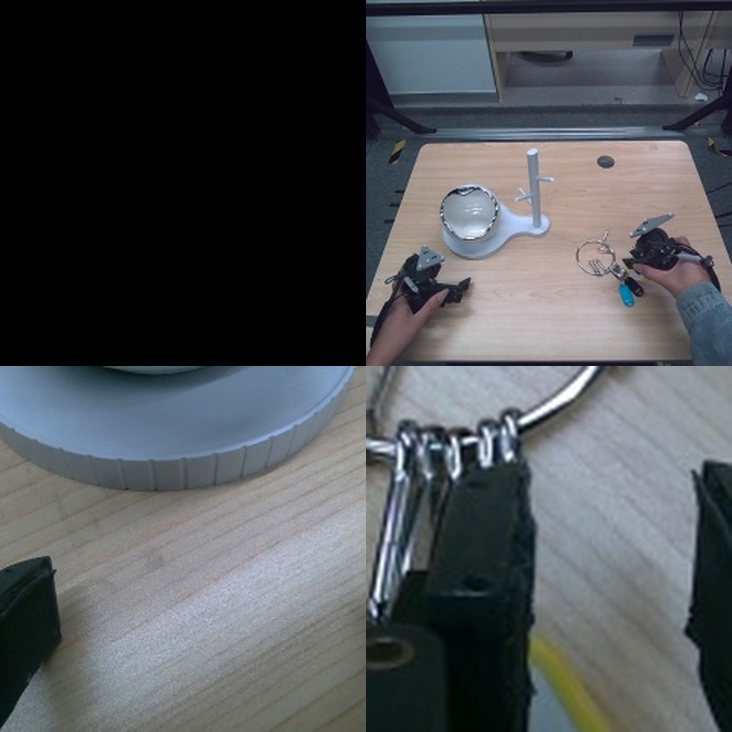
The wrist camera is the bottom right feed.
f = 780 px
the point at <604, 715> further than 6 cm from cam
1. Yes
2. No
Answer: 1. Yes
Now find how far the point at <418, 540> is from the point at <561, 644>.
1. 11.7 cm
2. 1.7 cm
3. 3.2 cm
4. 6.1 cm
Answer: 3. 3.2 cm
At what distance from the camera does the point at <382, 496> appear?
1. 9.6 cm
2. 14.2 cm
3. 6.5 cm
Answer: 2. 14.2 cm
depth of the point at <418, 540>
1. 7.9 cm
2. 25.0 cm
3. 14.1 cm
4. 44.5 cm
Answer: 3. 14.1 cm
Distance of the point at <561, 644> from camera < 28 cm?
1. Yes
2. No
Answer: 1. Yes
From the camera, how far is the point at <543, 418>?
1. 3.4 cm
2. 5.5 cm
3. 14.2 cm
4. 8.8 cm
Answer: 3. 14.2 cm
